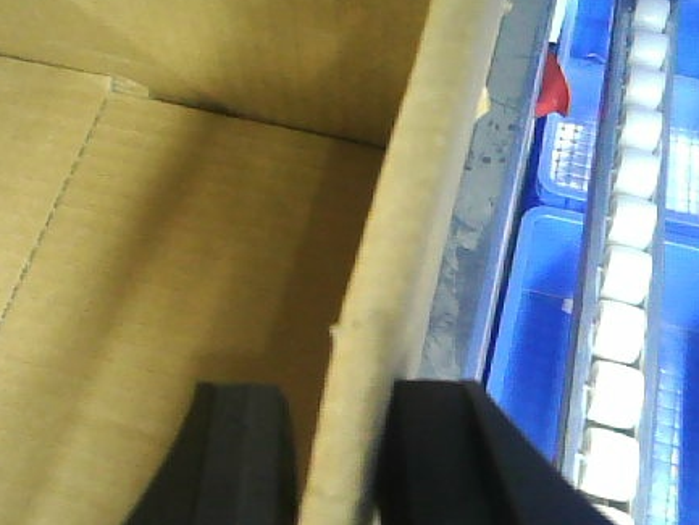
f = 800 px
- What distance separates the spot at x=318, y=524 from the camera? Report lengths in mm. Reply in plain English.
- In this image, the depth of the spot at x=318, y=524 is roughly 93 millimeters.
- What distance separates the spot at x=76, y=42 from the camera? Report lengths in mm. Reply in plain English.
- In this image, the depth of the spot at x=76, y=42 is roughly 319 millimeters.
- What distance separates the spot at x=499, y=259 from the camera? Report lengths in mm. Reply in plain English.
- In this image, the depth of the spot at x=499, y=259 is roughly 397 millimeters.
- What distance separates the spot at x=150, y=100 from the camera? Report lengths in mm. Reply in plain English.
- In this image, the depth of the spot at x=150, y=100 is roughly 339 millimeters.
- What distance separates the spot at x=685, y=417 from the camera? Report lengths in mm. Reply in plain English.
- In this image, the depth of the spot at x=685, y=417 is roughly 898 millimeters.
